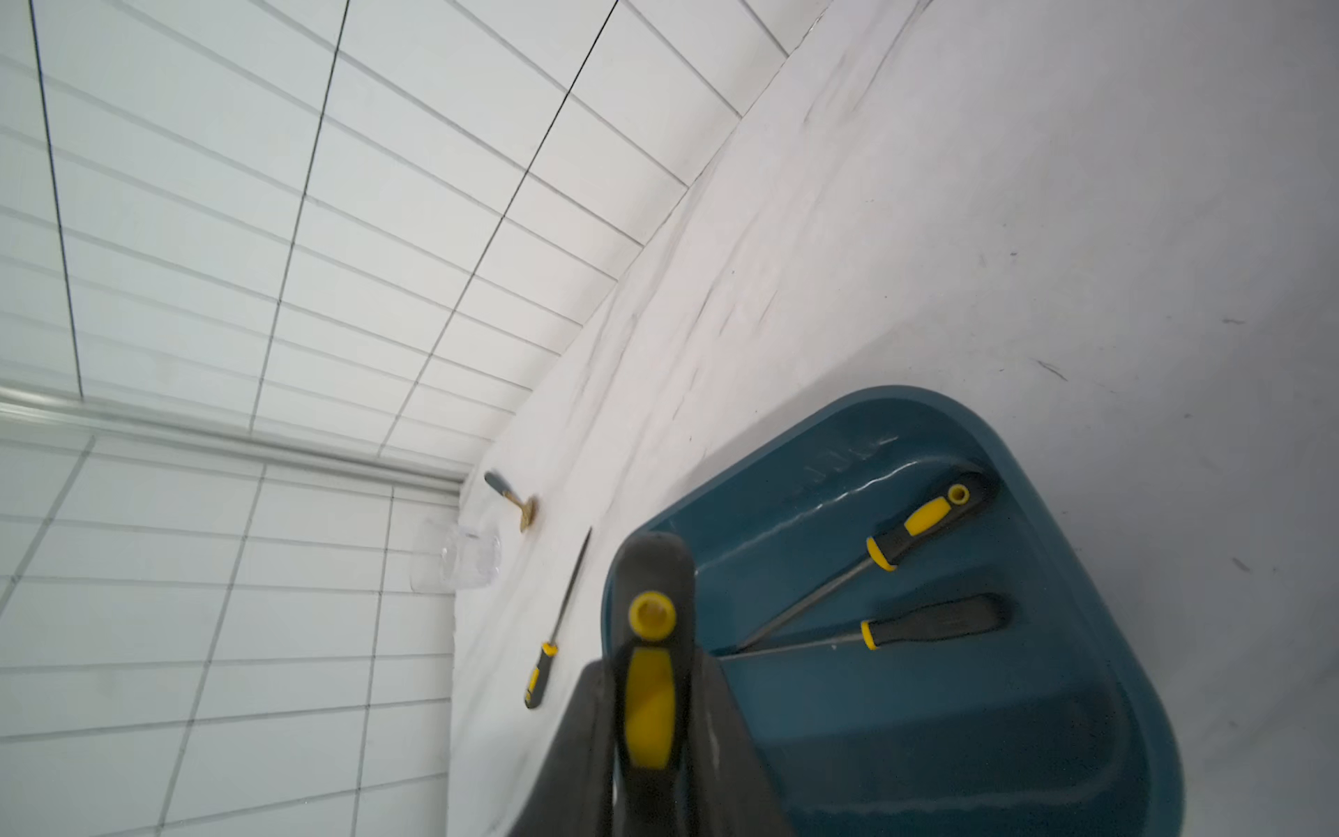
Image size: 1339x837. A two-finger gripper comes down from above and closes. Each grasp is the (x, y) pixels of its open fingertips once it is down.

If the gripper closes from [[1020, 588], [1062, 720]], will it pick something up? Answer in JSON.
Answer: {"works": false, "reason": "slips"}

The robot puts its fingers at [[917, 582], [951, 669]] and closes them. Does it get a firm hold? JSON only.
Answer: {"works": true}

